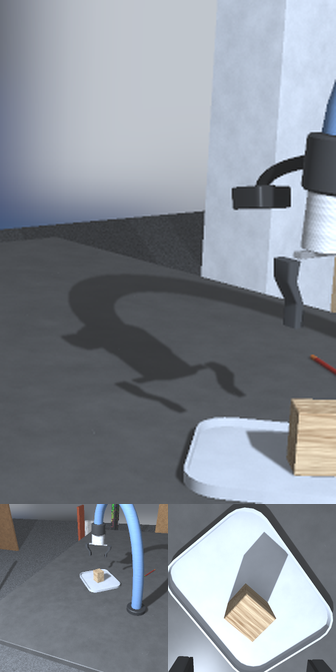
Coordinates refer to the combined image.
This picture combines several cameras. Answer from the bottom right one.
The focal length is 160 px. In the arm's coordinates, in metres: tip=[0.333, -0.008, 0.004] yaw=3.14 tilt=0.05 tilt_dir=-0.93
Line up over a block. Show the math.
Block: at (249, 613)
Where the gripper would land: (245, 616)
Error right in the image ≈ 0.005 m
Error up in the image ≈ 0.005 m
Image right, in the arm's axes = (cos(yaw), sin(yaw)) = (cos(3.14), sin(3.14)) = (-1.000, 0.002)
Image up, in the arm's axes = (-sin(yaw), cos(yaw)) = (-0.002, -1.000)
Move = error right × image right + error up × image up = 0.005 × (-1.000, 0.002) + 0.005 × (-0.002, -1.000) = (-0.005, -0.005) m
Target = tip + move = (0.333, -0.008) + (-0.005, -0.005) = (0.328, -0.013) m
Length of the move = √((-0.005)² + (-0.005)²) = 0.007 m
Lined up already (within 0.02 m)? 0.007 < 0.02, so yes
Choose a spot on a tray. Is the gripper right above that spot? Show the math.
Tray: at (263, 571)
Where the gripper would land: (245, 616)
Error right in the image ≈ 0.031 m
Error up in the image ≈ 0.051 m
Image right, in the arm's axes = (cos(yaw), sin(yaw)) = (cos(3.14), sin(3.14)) = (-1.000, 0.002)
Image up, in the arm's axes = (-sin(yaw), cos(yaw)) = (-0.002, -1.000)
Move = error right × image right + error up × image up = 0.031 × (-1.000, 0.002) + 0.051 × (-0.002, -1.000) = (-0.031, -0.051) m
Target = tip + move = (0.333, -0.008) + (-0.031, -0.051) = (0.302, -0.059) m
Length of the move = √((-0.031)² + (-0.051)²) = 0.060 m
Lined up (within 0.02 m)? 0.060 ≥ 0.02, so no
